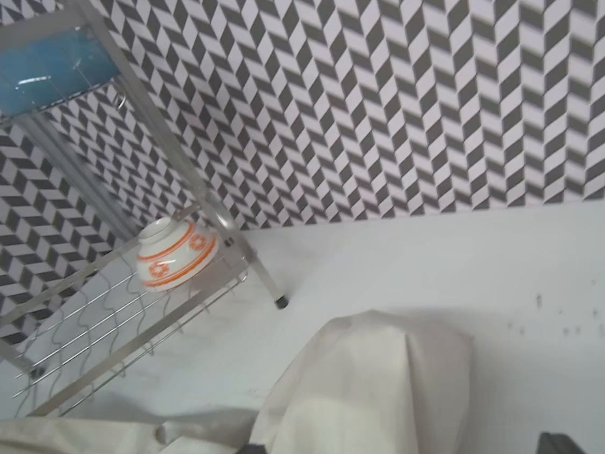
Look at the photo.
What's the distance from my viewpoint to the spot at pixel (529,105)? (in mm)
376 mm
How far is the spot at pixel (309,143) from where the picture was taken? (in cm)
54.0 cm
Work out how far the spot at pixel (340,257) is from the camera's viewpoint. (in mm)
494 mm
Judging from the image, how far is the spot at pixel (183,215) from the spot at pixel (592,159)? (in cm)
55.3 cm
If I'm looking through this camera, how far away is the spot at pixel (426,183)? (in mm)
488 mm
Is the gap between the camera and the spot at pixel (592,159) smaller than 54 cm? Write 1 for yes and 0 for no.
1
